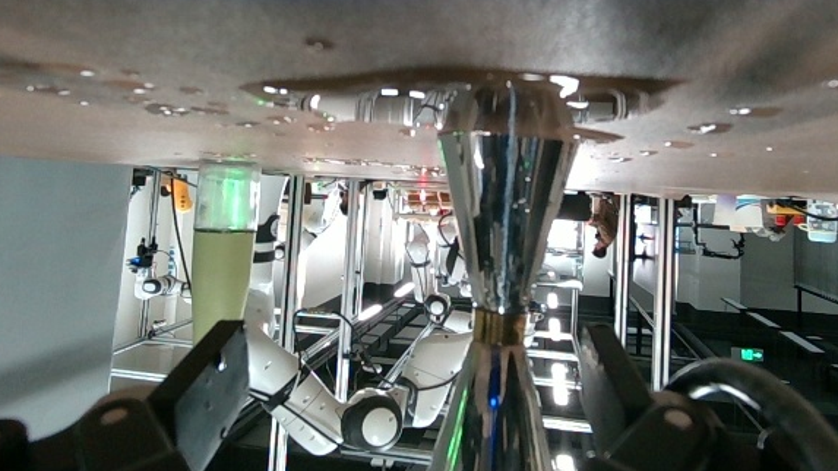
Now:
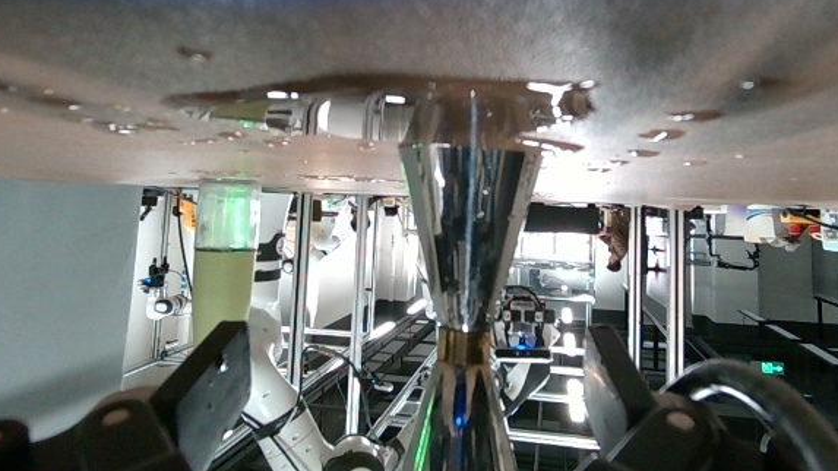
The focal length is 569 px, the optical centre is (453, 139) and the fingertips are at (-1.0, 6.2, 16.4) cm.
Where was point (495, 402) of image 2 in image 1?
[529, 382]
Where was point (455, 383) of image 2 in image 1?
[490, 364]
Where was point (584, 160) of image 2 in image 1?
[613, 149]
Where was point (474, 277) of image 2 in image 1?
[513, 260]
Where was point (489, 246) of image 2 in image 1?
[526, 231]
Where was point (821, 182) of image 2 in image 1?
[830, 174]
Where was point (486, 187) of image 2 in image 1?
[526, 174]
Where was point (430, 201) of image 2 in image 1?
[469, 185]
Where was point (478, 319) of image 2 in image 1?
[514, 302]
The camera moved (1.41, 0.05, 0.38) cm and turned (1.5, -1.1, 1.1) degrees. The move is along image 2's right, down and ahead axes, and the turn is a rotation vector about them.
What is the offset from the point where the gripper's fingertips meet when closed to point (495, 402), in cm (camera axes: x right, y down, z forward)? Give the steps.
In image 1: (529, 382)
Lens distortion: small
With the camera's turn undone = (529, 382) rotated by (-1.5, 1.1, -1.1) degrees = (546, 399)
Parallax in x = 546 − 495 = 51 px
Pixels from centre = 546 − 453 = 93 px
Depth = (focal length × move right − pixels from centre × move ahead) / parallax = (569 × 1.41 − 93 × 0.38) / 51 = (802.29 − 35.34) / 51 = 766.95 / 51 = 15.0 cm
Right of the camera = (x − centre x) × depth / focal length = (495 − 453) × 15.0 / 569 = 1.1 cm
Down from the camera = (y − centre y) × depth / focal length = (402 − 139) × 15.0 / 569 = 6.9 cm
From the fingertips = (right, down, depth) − fingertips = (1.1, 6.9, 15.0) − (-1.0, 6.2, 16.4) = (2.1, 0.7, -1.4) cm
Between the fingers? maybe
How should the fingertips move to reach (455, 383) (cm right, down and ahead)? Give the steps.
In image 1: (490, 364)
Lens distortion: small
With the camera's turn undone = (490, 364) rotated by (-1.5, 1.1, -1.1) degrees = (506, 381)
Parallax in x = 506 − 455 = 51 px
Pixels from centre = 506 − 453 = 53 px
Depth = (focal length × move right − pixels from centre × move ahead) / parallax = (569 × 1.41 − 53 × 0.38) / 51 = (802.29 − 20.14) / 51 = 782.15 / 51 = 15.3 cm
Right of the camera = (x − centre x) × depth / focal length = (455 − 453) × 15.3 / 569 = 0.1 cm
Down from the camera = (y − centre y) × depth / focal length = (383 − 139) × 15.3 / 569 = 6.6 cm
From the fingertips = (right, down, depth) − fingertips = (0.1, 6.6, 15.3) − (-1.0, 6.2, 16.4) = (1.1, 0.4, -1.1) cm
Between the fingers? yes
